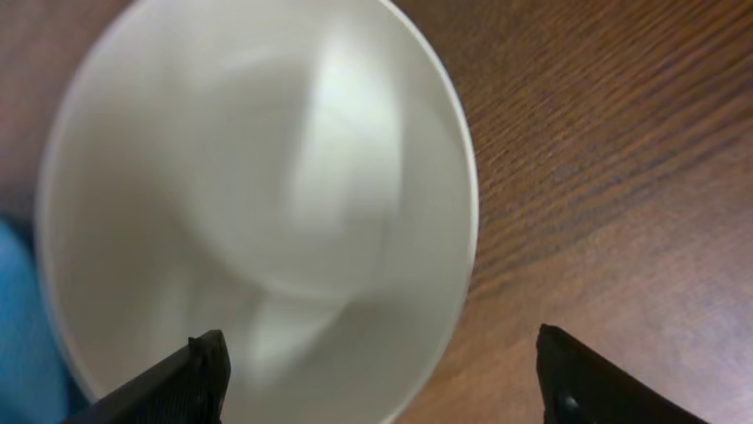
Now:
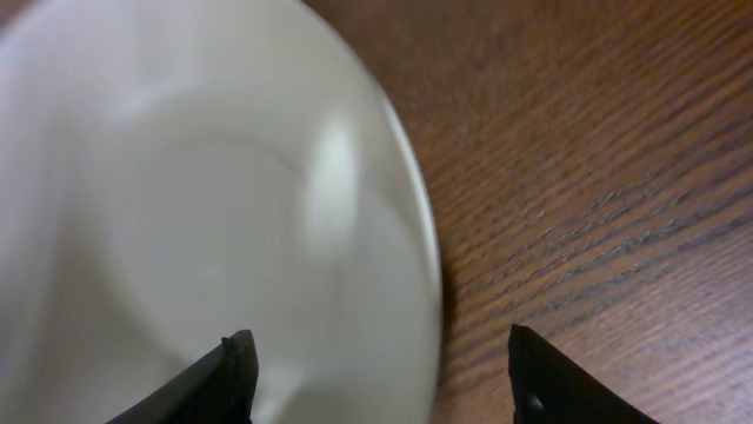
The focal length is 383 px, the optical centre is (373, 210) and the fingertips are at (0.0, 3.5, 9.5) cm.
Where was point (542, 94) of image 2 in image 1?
[552, 60]
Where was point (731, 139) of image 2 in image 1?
[702, 89]
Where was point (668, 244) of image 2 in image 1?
[649, 175]
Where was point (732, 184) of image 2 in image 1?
[699, 127]
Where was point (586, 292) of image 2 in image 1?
[585, 215]
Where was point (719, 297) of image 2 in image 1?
[687, 214]
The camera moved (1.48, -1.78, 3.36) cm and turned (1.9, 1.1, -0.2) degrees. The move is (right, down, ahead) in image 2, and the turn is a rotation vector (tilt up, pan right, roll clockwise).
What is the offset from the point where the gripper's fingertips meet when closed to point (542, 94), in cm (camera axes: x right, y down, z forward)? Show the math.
In image 1: (552, 60)
Lens distortion: small
Without the rotation = (552, 60) rotated by (-1.9, -1.1, 0.2) degrees = (541, 76)
Parallax in y = 76 - 94 = -18 px
Pixels from centre = 76 - 210 = -134 px
Depth = (focal length × move down - pixels from centre × move ahead) / parallax = (383 × (-1.78) - (-134) × 3.36) / (-18) = (-681.74 - (-450.24)) / (-18) = -231.5 / (-18) = 12.9 cm
Right of the camera = (x - centre x) × depth / focal length = (542 - 373) × 12.9 / 383 = 5.7 cm
Down from the camera = (y - centre y) × depth / focal length = (94 - 210) × 12.9 / 383 = -3.9 cm
Offset = (right, down, depth) - fingertips = (5.7, -3.9, 12.9) - (0.0, 3.5, 9.5) = (5.7, -7.4, 3.4) cm
Would the fingertips close on that exact spot? no
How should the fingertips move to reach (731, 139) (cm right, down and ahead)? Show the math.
In image 1: (702, 89)
Lens distortion: small
Without the rotation = (702, 89) rotated by (-1.9, -1.1, 0.2) degrees = (687, 106)
Parallax in x = 687 - 731 = -44 px
Pixels from centre = 687 - 373 = 314 px
Depth = (focal length × move right - pixels from centre × move ahead) / parallax = (383 × 1.48 - 314 × 3.36) / (-44) = (566.84 - 1055.04) / (-44) = -488.2 / (-44) = 11.1 cm
Right of the camera = (x - centre x) × depth / focal length = (731 - 373) × 11.1 / 383 = 10.4 cm
Down from the camera = (y - centre y) × depth / focal length = (139 - 210) × 11.1 / 383 = -2.1 cm
Offset = (right, down, depth) - fingertips = (10.4, -2.1, 11.1) - (0.0, 3.5, 9.5) = (10.4, -5.6, 1.6) cm
Would the fingertips close on that exact spot? no
